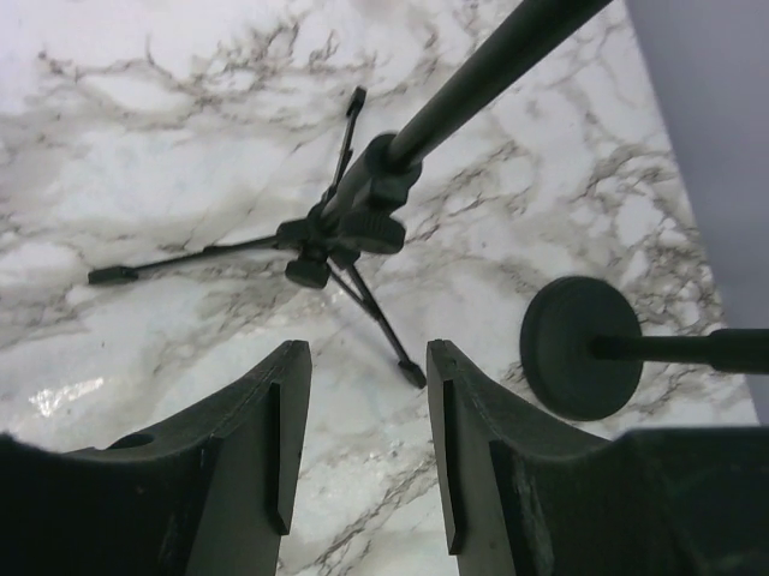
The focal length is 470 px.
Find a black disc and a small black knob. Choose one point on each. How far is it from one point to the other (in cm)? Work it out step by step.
Black disc: at (578, 309), depth ≈ 35.0 cm
Small black knob: at (367, 231), depth ≈ 14.9 cm
Offset in the image plane ≈ 15.2 cm
Depth offset = 35.0 − 14.9 = 20.1 cm
Total distance = √(offset in the image plane² + depth offset²) = √(15.2² + 20.1²) = 25.2 cm
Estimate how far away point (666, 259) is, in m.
0.410
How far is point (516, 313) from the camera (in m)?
0.347
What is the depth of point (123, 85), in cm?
26.8
